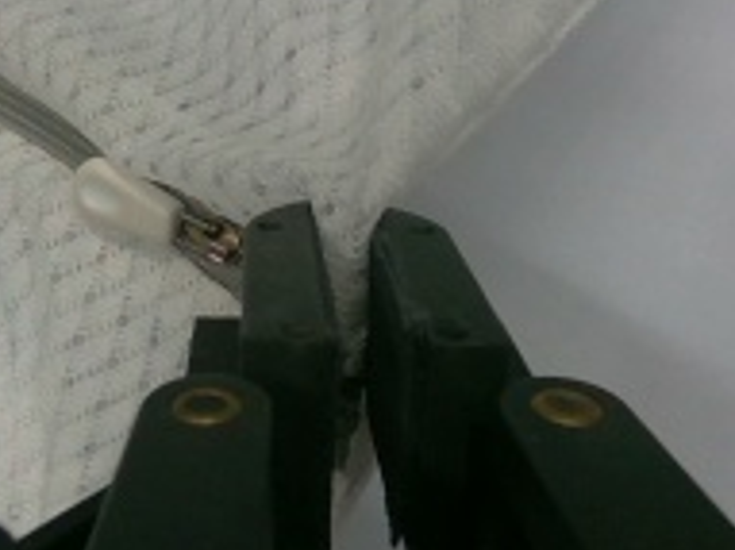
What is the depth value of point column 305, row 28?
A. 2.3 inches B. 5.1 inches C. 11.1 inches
B
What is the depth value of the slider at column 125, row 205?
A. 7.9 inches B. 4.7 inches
B
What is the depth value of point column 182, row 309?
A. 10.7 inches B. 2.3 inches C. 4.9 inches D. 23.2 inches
C
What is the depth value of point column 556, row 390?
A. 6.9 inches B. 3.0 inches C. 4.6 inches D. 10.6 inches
B
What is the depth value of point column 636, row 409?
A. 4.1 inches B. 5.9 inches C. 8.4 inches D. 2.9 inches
B
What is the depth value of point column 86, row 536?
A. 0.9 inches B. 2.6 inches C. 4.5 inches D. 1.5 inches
B
